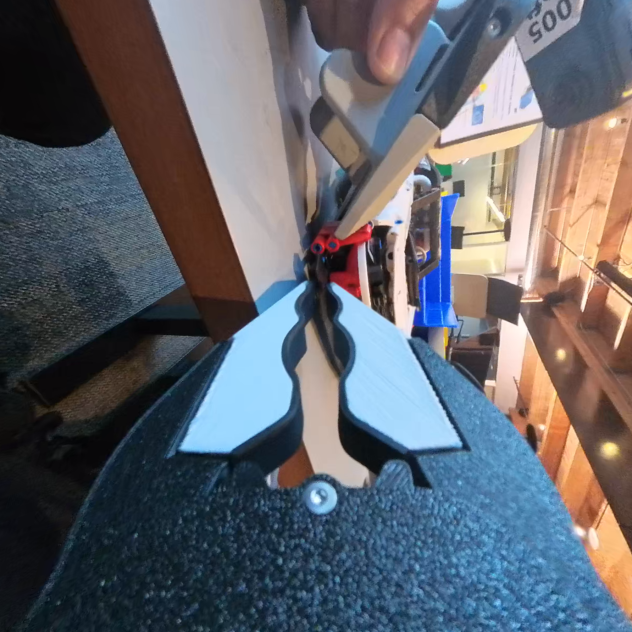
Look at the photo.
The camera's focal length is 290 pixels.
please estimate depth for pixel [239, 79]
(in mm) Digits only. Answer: 109
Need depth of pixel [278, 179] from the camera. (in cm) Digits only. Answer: 13
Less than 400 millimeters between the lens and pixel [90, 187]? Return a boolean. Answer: false
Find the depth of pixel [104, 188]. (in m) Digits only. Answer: 0.71
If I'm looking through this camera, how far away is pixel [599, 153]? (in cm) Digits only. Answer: 457
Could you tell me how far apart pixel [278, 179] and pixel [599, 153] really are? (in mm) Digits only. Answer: 6968
